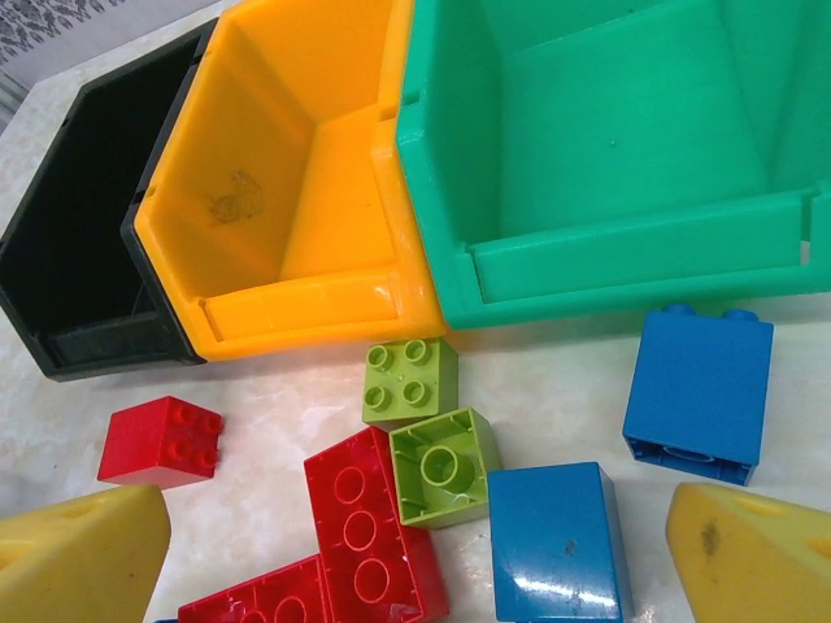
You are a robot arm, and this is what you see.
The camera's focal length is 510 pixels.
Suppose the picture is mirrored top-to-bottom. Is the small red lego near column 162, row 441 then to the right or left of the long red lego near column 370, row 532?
Left.
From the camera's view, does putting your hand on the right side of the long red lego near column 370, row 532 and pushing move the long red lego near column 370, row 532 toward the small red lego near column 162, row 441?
Yes.
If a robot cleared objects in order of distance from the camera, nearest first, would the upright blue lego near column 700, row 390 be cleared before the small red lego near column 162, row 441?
Yes.
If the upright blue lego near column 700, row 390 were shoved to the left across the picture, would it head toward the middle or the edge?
The middle.
